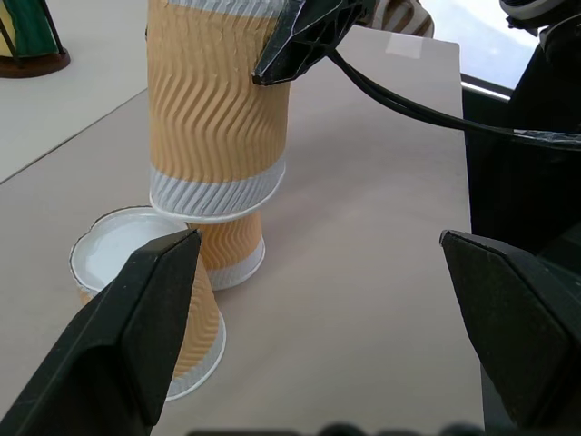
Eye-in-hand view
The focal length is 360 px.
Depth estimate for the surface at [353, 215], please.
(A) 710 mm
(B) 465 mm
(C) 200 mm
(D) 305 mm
D
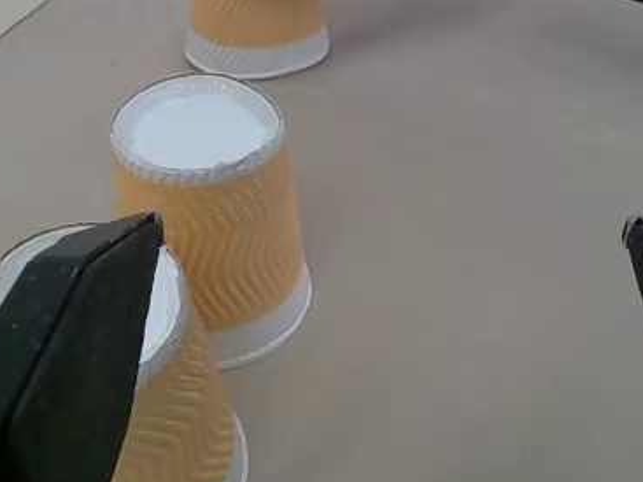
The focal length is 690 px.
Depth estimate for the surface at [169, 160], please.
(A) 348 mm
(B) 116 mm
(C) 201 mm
C
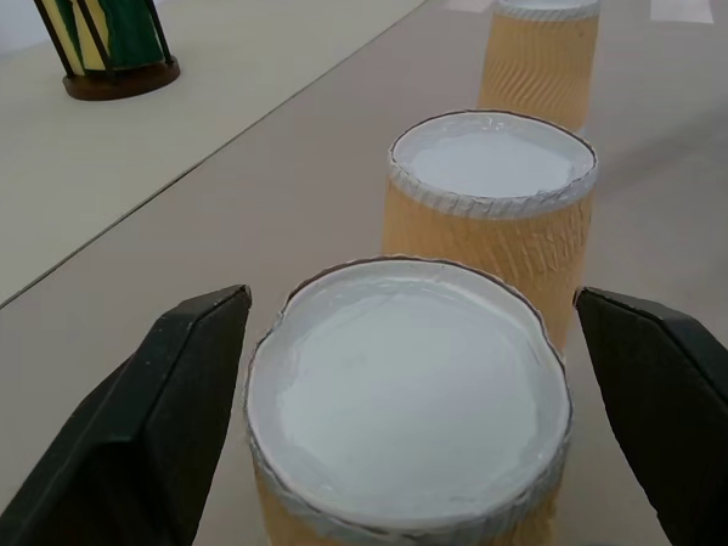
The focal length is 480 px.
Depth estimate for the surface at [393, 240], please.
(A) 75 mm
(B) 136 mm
B
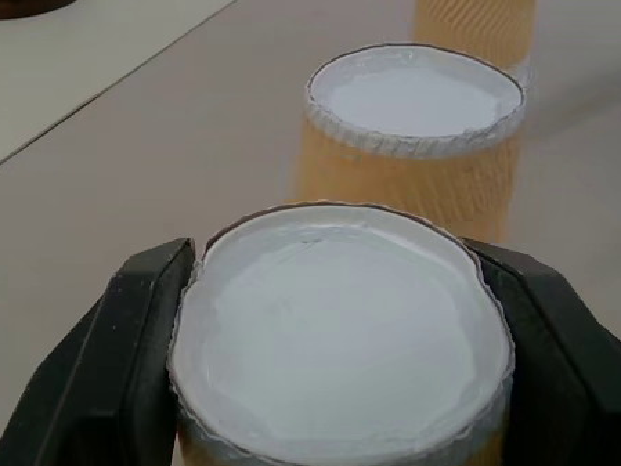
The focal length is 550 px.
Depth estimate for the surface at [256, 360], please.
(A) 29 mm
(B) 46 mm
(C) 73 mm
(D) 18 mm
C
